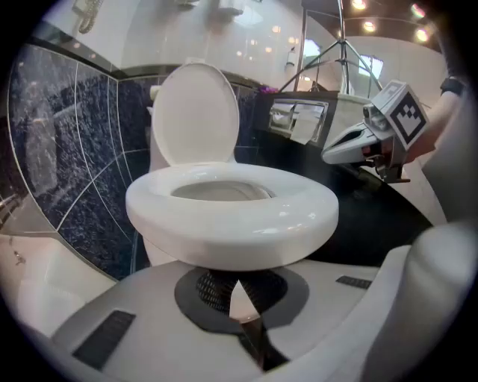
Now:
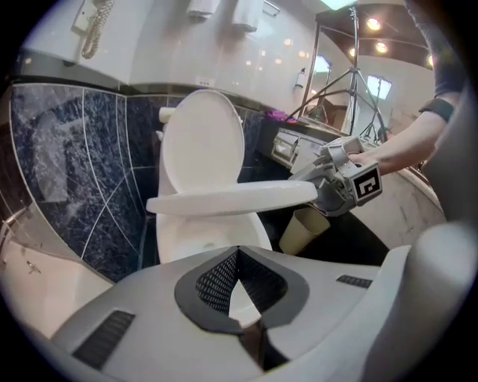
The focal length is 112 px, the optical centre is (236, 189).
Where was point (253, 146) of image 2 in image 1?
[249, 123]
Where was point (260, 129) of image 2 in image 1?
[254, 105]
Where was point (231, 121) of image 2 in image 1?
[223, 91]
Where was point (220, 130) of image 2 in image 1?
[212, 98]
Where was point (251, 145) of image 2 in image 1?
[246, 123]
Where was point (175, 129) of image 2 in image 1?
[166, 100]
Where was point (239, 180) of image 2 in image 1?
[237, 162]
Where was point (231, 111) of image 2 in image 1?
[223, 81]
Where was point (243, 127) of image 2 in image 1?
[237, 102]
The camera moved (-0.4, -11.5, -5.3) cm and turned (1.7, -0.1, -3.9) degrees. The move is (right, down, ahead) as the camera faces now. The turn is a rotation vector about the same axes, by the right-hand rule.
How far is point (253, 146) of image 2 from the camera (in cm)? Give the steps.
Match in image 1: (249, 123)
Lens distortion: too large to triangulate
Estimated depth ≈ 80.1 cm
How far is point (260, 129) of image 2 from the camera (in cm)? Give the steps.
Match in image 1: (254, 105)
Lens distortion: too large to triangulate
Estimated depth ≈ 73.0 cm
